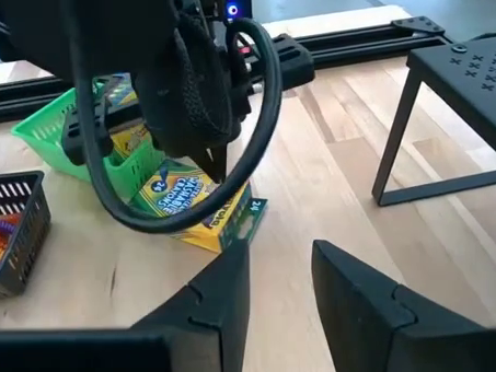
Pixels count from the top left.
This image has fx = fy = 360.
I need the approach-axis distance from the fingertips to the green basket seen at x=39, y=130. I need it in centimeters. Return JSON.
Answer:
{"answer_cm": 29.5}
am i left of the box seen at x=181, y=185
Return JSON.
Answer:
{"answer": false}
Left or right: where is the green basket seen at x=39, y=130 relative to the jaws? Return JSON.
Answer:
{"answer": "left"}
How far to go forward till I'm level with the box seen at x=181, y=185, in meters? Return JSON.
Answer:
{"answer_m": 0.230}
